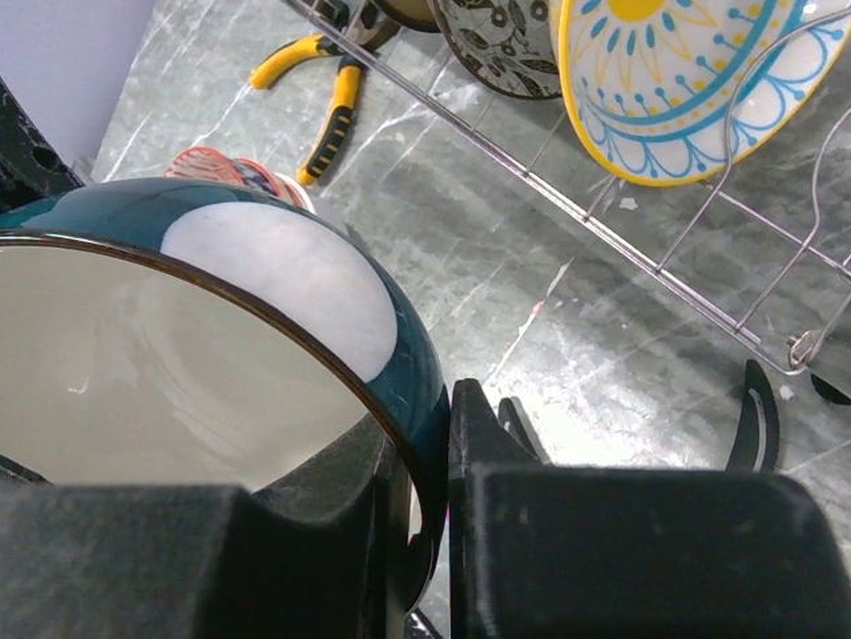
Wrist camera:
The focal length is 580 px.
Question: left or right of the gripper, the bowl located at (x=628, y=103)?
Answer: Right!

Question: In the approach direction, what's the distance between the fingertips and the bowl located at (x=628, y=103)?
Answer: That'd be 10.1 centimetres.

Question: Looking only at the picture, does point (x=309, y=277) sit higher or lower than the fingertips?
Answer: In the picture, point (x=309, y=277) appears higher than the fingertips.

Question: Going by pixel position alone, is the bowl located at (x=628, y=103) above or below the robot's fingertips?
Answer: In the frame, the bowl located at (x=628, y=103) is above the robot's fingertips.

